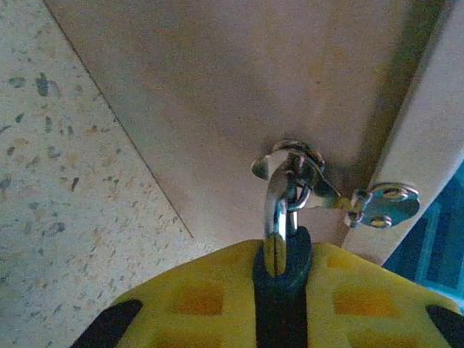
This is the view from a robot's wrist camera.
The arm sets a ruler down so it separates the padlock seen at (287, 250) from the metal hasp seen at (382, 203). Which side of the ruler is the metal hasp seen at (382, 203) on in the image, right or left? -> right
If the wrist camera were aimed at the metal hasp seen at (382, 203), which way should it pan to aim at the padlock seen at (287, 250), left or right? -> left
